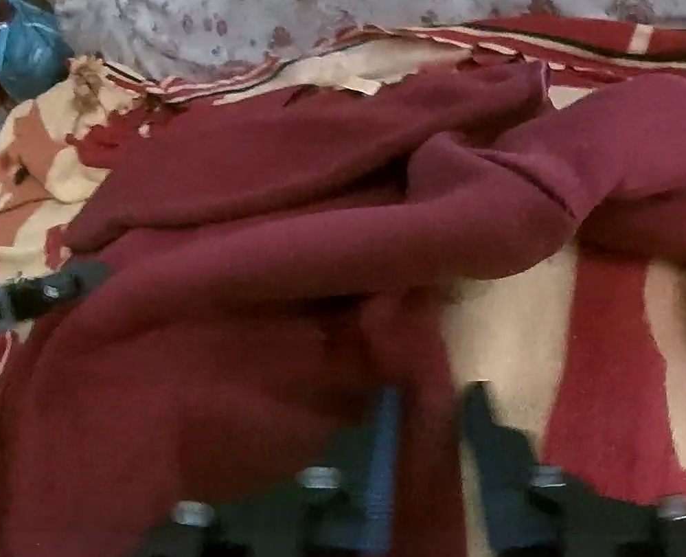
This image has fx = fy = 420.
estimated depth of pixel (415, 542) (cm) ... 9.7
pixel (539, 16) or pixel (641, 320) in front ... pixel (641, 320)
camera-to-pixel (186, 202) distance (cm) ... 23.4
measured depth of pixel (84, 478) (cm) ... 13.8
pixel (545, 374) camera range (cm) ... 11.9
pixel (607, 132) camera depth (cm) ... 10.8
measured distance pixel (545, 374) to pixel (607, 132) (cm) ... 8.0
